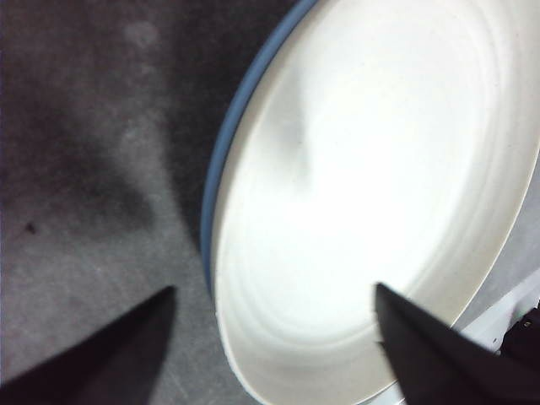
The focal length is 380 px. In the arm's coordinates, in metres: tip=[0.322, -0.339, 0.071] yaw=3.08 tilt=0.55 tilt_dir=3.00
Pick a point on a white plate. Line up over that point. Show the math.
White plate: pixel (381, 159)
Spot straight below the gripper: (233, 250)
Error right in the image ≈ 0.080 m
Error up in the image ≈ 0.023 m
Image right, in the arm's axes = (cos(yaw), sin(yaw)) = (cos(3.08), sin(3.08)) = (-0.998, 0.062)
Image up, in the arm's axes = (-sin(yaw), cos(yaw)) = (-0.062, -0.998)
Move = error right * image right + error up * image up = 0.080 * (-0.998, 0.062) + 0.023 * (-0.062, -0.998) = (-0.081, -0.018) m
Target = tip + move = (0.322, -0.339) + (-0.081, -0.018) = (0.241, -0.357) m
Length of the move = sqrt((-0.081)^2 + (-0.018)^2) = 0.083 m
Lined up to begin with (within 0.02 m)? 0.083 >= 0.02, so no
